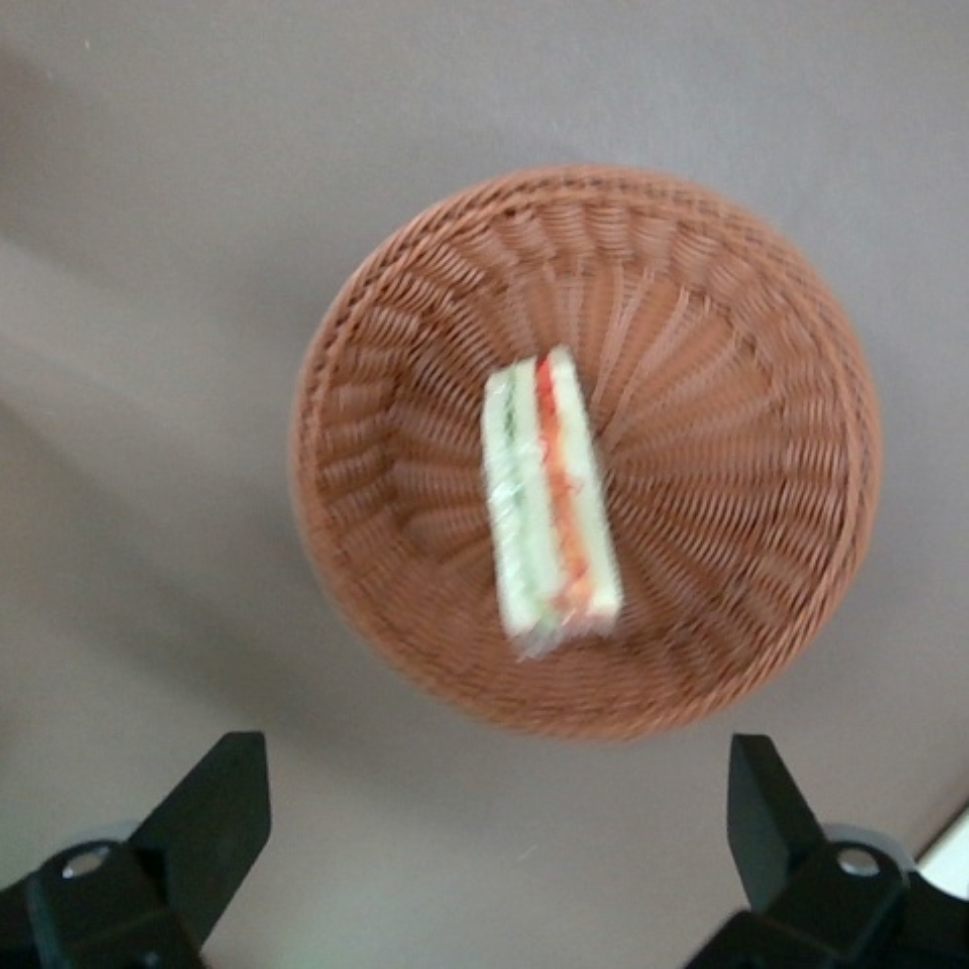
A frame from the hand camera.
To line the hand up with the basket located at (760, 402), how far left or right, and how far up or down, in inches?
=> Right: 4.6 inches, then up: 2.3 inches.
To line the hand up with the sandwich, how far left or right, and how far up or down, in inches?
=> Right: 0.3 inches, then up: 0.5 inches.
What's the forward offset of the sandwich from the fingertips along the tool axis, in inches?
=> Approx. 7.4 inches.
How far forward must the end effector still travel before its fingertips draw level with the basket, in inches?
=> Approx. 10.3 inches.
